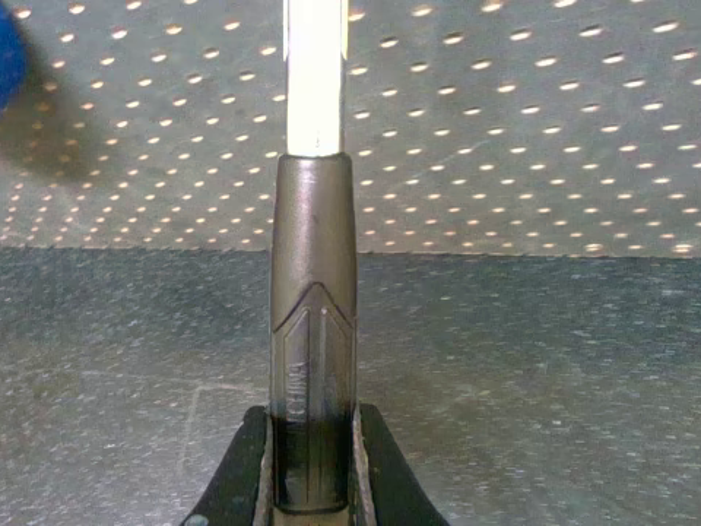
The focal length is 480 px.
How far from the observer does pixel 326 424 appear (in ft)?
0.28

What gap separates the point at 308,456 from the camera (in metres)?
0.09

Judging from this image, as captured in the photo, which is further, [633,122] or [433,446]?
[433,446]

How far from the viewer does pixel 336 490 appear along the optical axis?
0.288 ft

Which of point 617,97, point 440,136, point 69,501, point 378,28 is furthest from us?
point 69,501

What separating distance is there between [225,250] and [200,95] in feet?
0.49

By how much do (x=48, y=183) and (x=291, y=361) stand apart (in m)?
0.29

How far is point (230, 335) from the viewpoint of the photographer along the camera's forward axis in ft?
1.07

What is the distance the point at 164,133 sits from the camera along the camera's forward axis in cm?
25.1

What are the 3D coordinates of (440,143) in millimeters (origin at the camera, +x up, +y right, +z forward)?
(60, 45, 246)

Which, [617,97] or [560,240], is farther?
[560,240]

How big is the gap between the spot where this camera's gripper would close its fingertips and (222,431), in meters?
0.23

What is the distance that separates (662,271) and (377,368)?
19.1 cm

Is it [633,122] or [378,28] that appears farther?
[633,122]

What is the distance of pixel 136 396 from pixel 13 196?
163 mm

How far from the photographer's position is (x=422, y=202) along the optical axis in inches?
11.39

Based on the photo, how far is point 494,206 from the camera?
0.29 meters

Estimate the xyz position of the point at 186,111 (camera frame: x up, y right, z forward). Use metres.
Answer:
(0.077, -0.083, 0.236)

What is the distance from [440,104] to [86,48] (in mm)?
162

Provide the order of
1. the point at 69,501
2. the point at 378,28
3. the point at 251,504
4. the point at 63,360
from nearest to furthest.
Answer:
the point at 251,504 → the point at 378,28 → the point at 69,501 → the point at 63,360

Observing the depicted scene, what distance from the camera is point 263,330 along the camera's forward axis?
1.065 ft

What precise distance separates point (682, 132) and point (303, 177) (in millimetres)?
220

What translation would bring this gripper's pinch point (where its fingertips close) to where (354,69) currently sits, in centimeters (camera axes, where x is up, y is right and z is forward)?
(11.6, 1.0, 11.2)

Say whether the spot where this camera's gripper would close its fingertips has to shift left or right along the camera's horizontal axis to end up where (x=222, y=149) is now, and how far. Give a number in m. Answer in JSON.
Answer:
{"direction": "left", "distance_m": 0.063}

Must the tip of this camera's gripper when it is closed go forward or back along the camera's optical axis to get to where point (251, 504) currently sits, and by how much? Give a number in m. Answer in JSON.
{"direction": "back", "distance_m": 0.036}

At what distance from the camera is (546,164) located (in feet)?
0.83

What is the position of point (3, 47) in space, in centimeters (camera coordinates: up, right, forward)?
(9.2, -14.8, 19.2)
